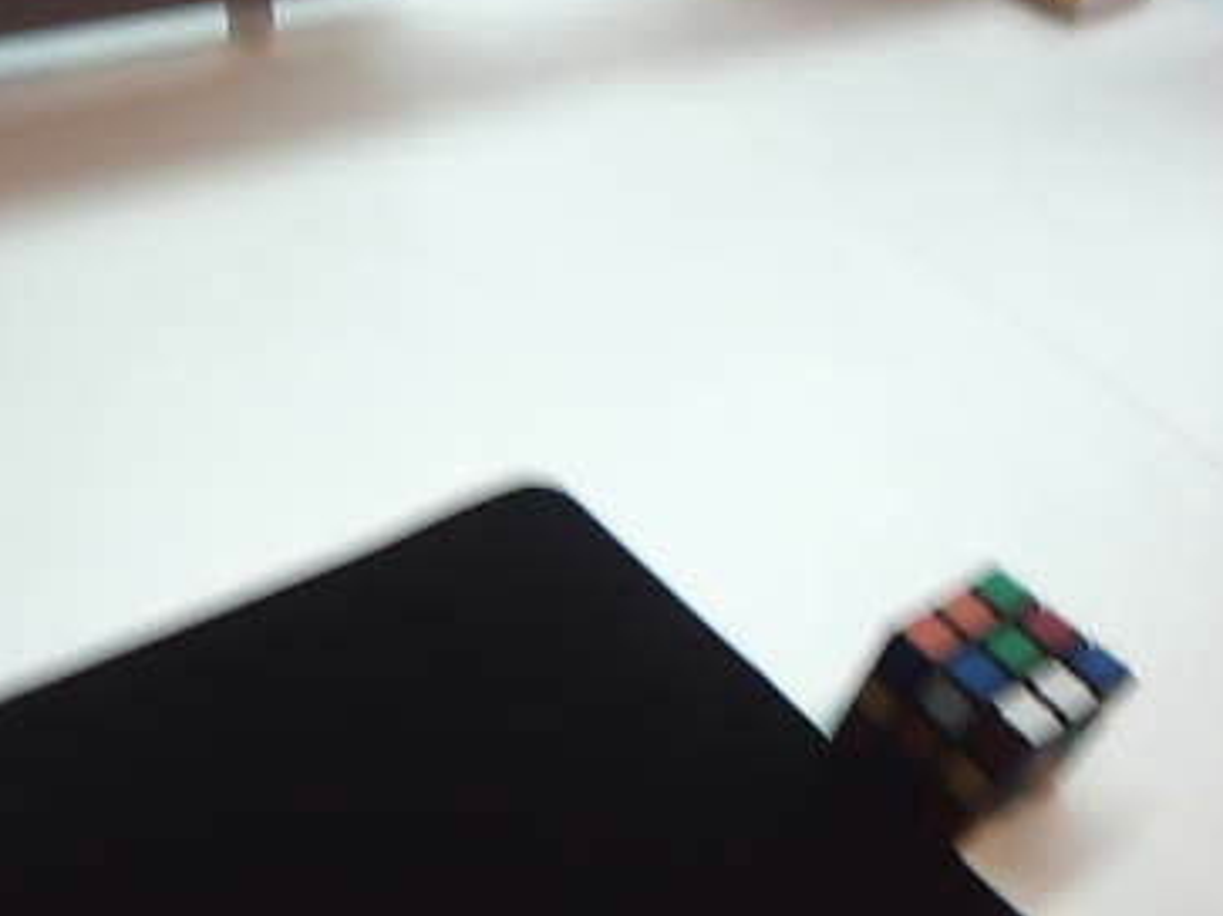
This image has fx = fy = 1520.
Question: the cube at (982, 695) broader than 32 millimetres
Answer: Yes

